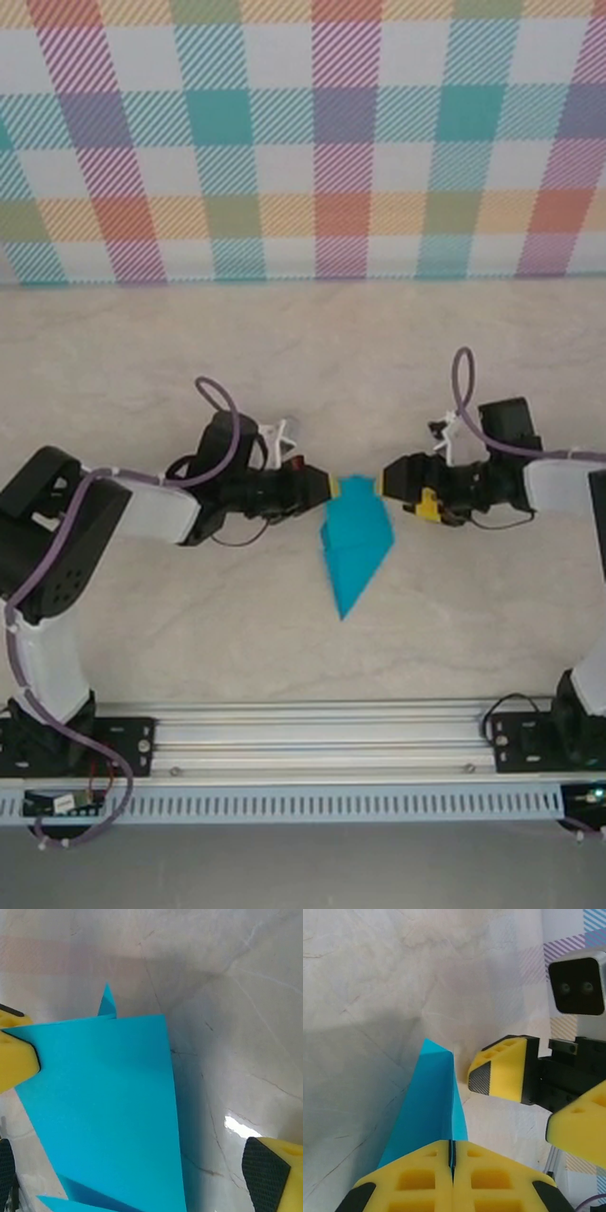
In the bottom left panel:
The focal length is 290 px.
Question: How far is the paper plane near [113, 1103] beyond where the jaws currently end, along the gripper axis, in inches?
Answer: About 1.5 inches.

